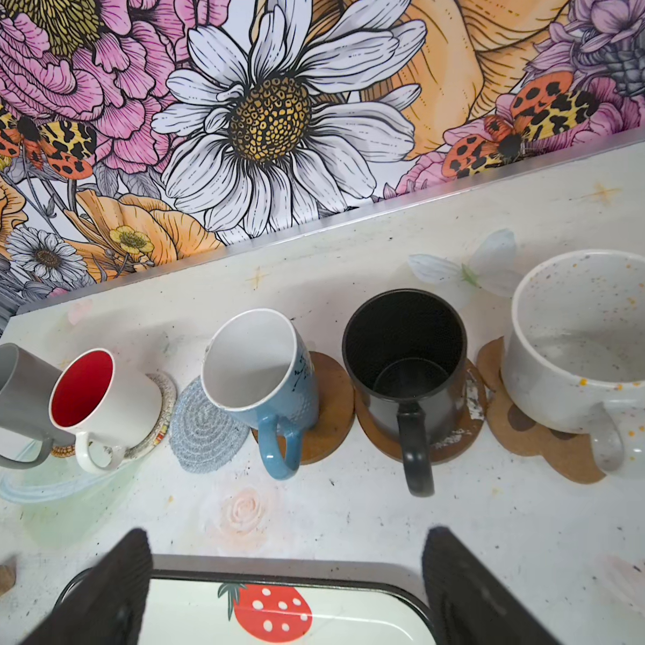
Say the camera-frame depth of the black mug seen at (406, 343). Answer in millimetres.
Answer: Looks like 310 millimetres.
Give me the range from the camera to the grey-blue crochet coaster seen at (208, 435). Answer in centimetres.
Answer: Around 38.5 centimetres.
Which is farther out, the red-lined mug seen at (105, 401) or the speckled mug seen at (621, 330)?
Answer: the red-lined mug
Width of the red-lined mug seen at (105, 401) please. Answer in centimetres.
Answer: That'd be about 10.9 centimetres.
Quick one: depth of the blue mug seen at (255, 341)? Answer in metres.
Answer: 0.313 metres or so.
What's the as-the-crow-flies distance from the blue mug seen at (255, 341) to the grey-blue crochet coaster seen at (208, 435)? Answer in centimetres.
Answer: Best guess: 13.1 centimetres.
